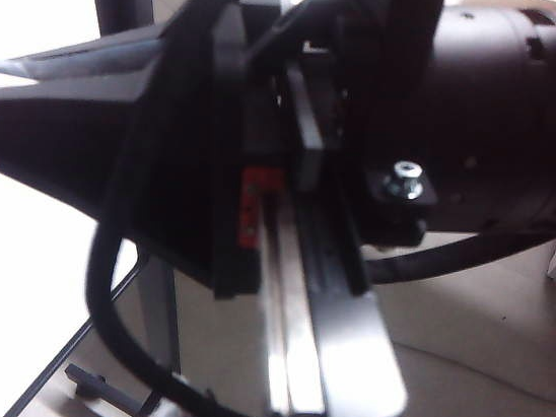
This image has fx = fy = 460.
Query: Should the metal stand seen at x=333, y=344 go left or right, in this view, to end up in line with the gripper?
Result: left
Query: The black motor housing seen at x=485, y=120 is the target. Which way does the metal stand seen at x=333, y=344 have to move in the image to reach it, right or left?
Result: right
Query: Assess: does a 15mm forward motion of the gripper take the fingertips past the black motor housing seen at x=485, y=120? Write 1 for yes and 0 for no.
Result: 0
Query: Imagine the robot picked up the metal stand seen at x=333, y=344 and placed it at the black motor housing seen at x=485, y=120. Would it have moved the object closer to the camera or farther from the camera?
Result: farther
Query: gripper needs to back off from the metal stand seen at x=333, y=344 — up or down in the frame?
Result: down
